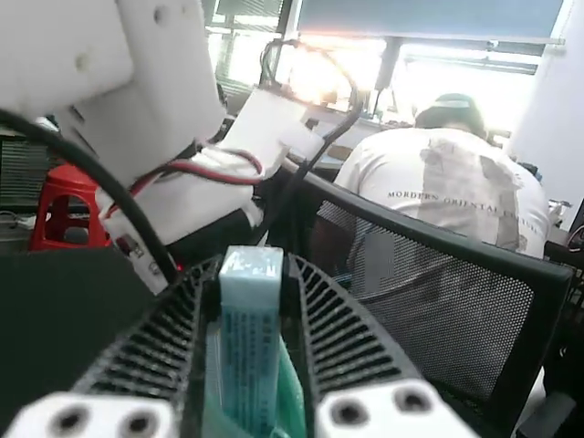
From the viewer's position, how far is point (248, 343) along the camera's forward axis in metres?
0.128

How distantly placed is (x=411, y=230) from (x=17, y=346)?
20.04 inches

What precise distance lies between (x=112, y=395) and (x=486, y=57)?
3.342 metres

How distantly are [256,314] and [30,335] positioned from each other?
398mm

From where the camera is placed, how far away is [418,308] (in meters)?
0.644

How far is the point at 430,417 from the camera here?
0.243 feet

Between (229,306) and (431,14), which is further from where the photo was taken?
(431,14)

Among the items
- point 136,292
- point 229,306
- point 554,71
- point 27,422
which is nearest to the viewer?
point 27,422

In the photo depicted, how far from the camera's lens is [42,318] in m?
0.449

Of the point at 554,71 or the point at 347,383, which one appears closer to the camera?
the point at 347,383

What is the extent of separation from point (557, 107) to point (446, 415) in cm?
300.9

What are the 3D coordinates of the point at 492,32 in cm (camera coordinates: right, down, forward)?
(140.0, -122.7, 282.9)

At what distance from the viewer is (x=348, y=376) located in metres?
0.085

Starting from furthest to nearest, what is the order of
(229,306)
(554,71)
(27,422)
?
(554,71)
(229,306)
(27,422)

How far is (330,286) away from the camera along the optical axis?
0.114 m

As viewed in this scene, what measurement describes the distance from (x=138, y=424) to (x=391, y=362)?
0.051 m

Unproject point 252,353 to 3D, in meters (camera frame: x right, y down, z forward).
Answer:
(-0.011, 0.044, 0.130)

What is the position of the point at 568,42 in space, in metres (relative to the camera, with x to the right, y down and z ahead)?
(1.679, -1.016, 2.462)

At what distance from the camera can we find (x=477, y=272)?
573mm

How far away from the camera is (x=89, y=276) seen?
550 millimetres

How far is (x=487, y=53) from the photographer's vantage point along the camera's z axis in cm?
287.4

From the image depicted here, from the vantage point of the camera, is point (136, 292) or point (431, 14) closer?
point (136, 292)
